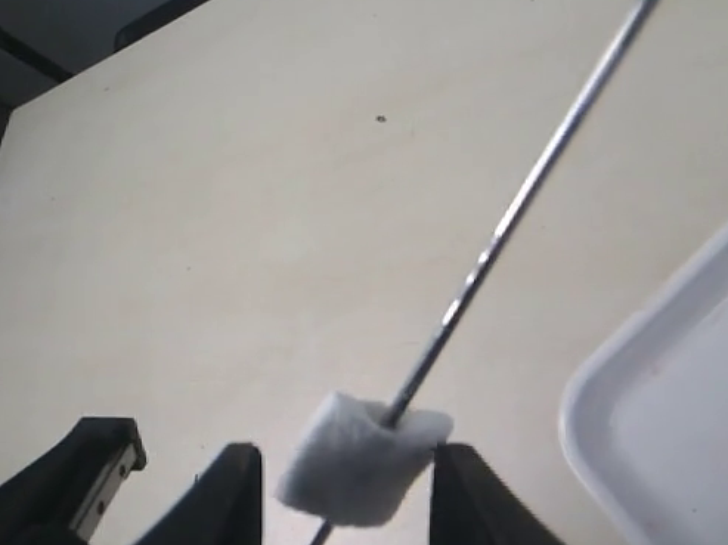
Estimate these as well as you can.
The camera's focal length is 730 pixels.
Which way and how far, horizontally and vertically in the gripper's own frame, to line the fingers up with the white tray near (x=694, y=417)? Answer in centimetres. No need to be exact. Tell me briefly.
You'd move 12 centimetres right and 6 centimetres down.
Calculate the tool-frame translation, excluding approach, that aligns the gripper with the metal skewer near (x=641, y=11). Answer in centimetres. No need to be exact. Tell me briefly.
Shift 13 centimetres right and 8 centimetres up.
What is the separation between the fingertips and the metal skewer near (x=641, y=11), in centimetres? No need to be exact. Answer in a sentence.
The straight-line distance between the gripper tips and the metal skewer near (x=641, y=11) is 29 centimetres.
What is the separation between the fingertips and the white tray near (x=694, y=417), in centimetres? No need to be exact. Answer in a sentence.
The straight-line distance between the gripper tips and the white tray near (x=694, y=417) is 19 centimetres.
